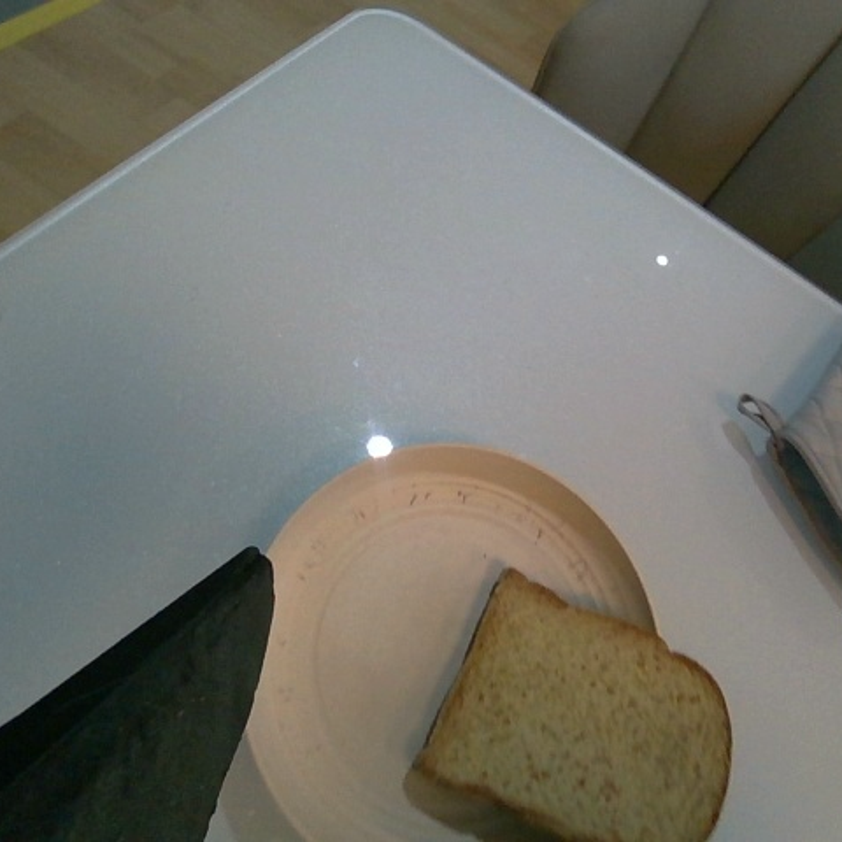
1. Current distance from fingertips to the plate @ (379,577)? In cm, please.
28.4 centimeters.
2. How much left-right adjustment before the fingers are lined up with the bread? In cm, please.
3.4 centimeters right.
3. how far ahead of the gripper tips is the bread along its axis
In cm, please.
14.3 centimeters.
